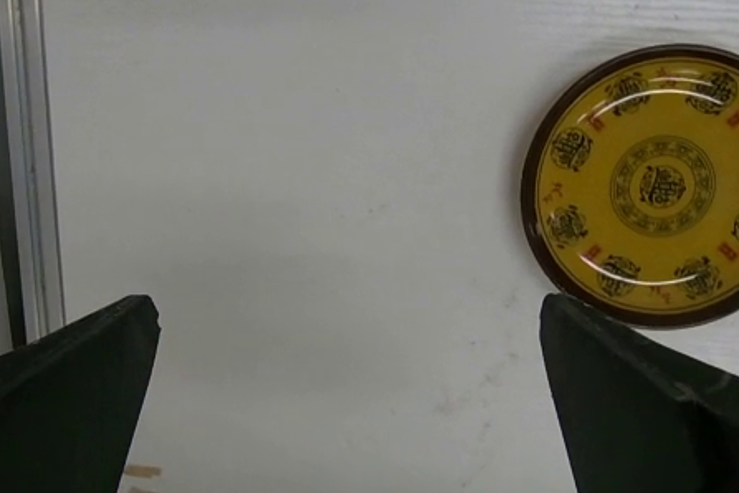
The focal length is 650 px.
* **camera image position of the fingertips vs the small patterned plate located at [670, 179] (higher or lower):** lower
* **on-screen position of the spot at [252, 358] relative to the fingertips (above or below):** below
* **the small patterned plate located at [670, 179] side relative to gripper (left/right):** right
